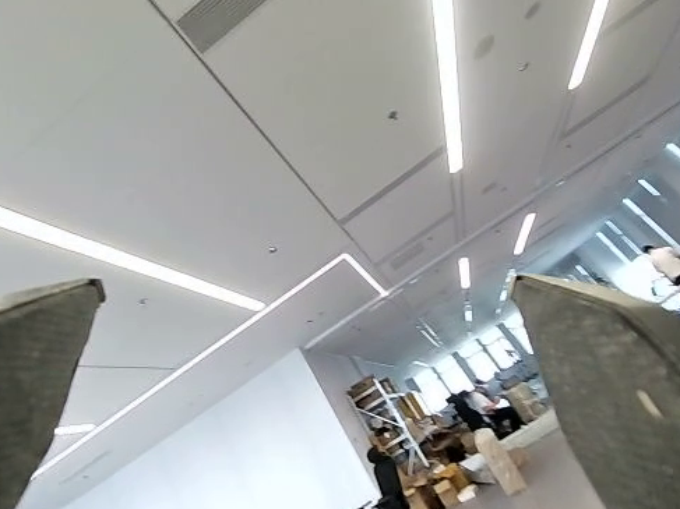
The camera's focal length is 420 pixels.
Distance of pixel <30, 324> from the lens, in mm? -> about 68 mm
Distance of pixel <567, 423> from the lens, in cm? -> about 7.7 cm
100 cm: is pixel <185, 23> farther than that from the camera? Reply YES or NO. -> YES
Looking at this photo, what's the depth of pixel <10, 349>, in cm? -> about 6.2 cm
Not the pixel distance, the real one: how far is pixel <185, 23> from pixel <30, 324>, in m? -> about 1.772 m
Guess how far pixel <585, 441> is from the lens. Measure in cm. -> about 7.1 cm
